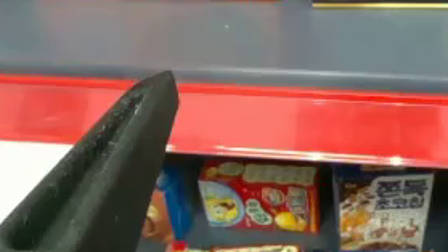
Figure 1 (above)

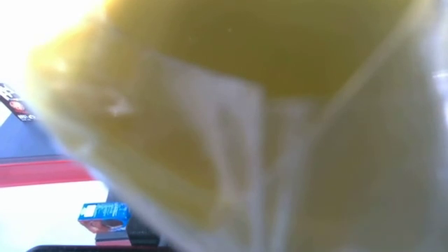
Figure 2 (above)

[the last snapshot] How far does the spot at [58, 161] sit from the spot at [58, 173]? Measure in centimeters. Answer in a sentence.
Going straight from the spot at [58, 173] to the spot at [58, 161] covers 2.3 centimeters.
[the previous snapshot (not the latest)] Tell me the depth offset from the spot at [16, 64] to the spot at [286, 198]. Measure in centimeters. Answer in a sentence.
Relative to the camera, the spot at [286, 198] is deeper than the spot at [16, 64] by 31.1 centimeters.
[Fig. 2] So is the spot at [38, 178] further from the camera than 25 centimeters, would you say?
yes
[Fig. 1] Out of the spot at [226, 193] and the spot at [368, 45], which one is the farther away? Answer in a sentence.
Depth comparison of the spot at [226, 193] and the spot at [368, 45]: the farther is the spot at [226, 193].
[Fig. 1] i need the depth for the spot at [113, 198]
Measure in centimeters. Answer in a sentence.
Measured from the camera, the spot at [113, 198] is 9.8 centimeters away.
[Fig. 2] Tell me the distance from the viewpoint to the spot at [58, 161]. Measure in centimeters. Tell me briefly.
The depth at the spot at [58, 161] is 34.3 centimeters.
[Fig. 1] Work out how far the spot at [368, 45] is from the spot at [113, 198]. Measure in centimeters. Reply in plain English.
Straight-line distance, the spot at [368, 45] to the spot at [113, 198]: 23.7 centimeters.
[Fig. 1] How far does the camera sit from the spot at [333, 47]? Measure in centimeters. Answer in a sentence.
Seen from the camera, the spot at [333, 47] lies at a depth of 30.6 centimeters.
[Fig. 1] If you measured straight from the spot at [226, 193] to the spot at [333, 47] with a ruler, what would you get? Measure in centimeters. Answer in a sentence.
Measured point to point, the spot at [226, 193] and the spot at [333, 47] are 38.5 centimeters apart.
